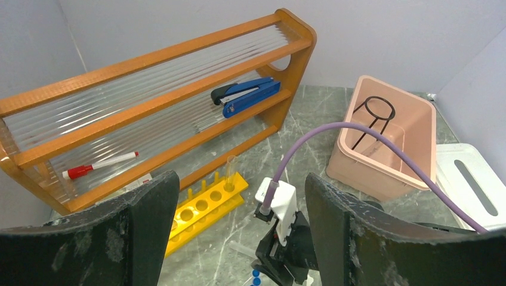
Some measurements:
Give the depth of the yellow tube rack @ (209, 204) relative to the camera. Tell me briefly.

Looks like 48.1 centimetres.

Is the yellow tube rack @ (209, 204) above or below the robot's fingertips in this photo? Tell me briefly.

In the photo, the yellow tube rack @ (209, 204) is below the robot's fingertips.

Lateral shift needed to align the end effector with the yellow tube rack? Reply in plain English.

Roughly 7.5 centimetres to the left for the yellow tube rack.

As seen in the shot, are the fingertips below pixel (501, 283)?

No.

